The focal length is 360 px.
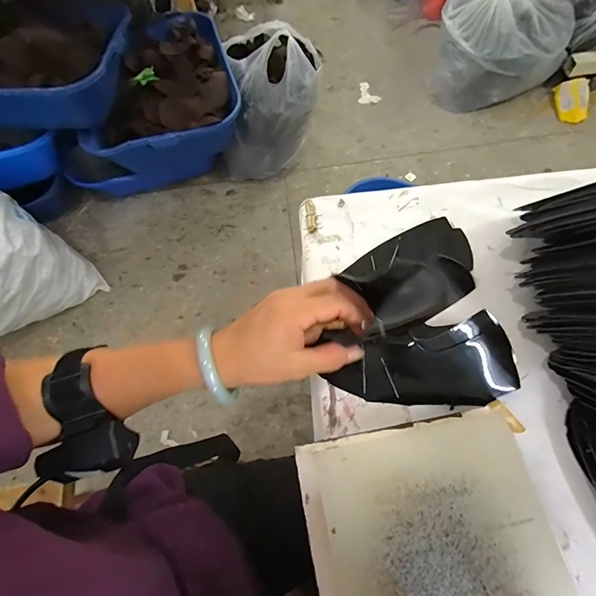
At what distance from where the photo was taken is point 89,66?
1.020 metres

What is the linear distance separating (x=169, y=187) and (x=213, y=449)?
1.179 metres

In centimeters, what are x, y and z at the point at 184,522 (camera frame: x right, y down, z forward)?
(-12.1, 24.2, 37.3)

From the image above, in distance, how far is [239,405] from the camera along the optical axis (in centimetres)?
105.5

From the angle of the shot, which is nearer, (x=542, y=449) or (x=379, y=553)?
(x=379, y=553)

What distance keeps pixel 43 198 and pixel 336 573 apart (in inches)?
57.43

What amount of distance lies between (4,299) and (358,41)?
175.1cm

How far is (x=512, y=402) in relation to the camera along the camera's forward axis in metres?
0.343

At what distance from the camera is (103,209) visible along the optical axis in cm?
142.0

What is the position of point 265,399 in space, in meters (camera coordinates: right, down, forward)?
(-0.097, 0.306, 1.047)

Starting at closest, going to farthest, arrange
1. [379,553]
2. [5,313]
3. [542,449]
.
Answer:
[379,553]
[542,449]
[5,313]

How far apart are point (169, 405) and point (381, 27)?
183.8 centimetres

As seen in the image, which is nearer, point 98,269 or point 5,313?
point 5,313

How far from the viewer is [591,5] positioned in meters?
1.342

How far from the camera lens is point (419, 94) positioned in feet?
4.702

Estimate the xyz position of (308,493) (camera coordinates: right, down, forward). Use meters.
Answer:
(0.009, 0.174, 0.305)

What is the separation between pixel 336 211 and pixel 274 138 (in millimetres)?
892

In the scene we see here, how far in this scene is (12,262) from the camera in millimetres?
994

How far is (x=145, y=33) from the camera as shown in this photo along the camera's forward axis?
4.353ft

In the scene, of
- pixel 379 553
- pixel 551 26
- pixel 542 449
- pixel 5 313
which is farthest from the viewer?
pixel 551 26

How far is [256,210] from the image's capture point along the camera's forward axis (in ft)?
4.342

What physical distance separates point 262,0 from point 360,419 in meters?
2.227

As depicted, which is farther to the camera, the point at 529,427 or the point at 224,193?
the point at 224,193
